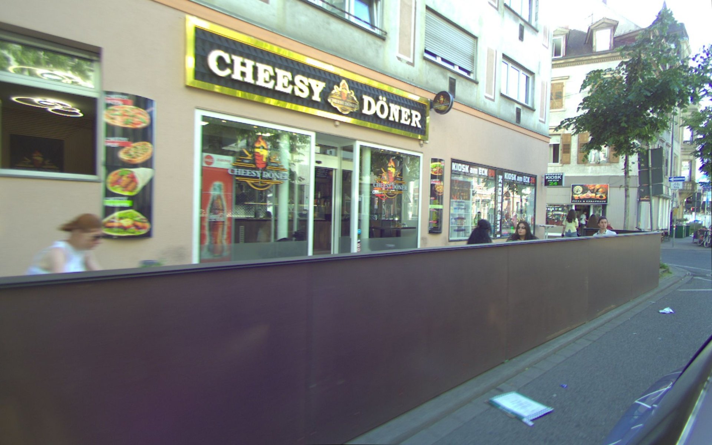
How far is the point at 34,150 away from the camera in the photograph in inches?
345

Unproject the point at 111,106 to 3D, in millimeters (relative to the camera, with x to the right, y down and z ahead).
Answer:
(-3288, -1479, 5051)

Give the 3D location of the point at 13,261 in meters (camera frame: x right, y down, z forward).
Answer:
(-4.07, 0.50, 4.43)

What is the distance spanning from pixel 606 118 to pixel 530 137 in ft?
10.7

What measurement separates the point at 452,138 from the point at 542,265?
6.63 m

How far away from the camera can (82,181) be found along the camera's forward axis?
16.2 ft

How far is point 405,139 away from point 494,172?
14.5 feet

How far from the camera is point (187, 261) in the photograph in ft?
19.2

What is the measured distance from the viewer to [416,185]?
975 cm

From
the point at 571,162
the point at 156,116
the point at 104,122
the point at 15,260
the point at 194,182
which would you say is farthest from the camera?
the point at 571,162

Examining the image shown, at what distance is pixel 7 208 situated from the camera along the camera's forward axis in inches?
175

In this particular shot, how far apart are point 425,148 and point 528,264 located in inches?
234

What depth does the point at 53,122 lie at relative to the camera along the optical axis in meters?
8.99

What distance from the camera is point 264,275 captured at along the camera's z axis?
6.71m

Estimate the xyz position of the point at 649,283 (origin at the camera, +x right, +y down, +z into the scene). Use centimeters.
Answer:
(634, 133, 782)

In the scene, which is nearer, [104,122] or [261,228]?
[104,122]

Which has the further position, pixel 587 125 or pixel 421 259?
pixel 587 125

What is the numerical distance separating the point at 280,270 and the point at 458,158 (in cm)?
629

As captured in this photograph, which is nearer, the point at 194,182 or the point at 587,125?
the point at 194,182

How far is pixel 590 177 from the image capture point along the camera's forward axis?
25271 millimetres

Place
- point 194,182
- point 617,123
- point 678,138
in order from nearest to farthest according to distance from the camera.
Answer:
point 194,182
point 617,123
point 678,138

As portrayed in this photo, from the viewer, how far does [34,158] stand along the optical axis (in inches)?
345

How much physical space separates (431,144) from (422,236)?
2.37 meters
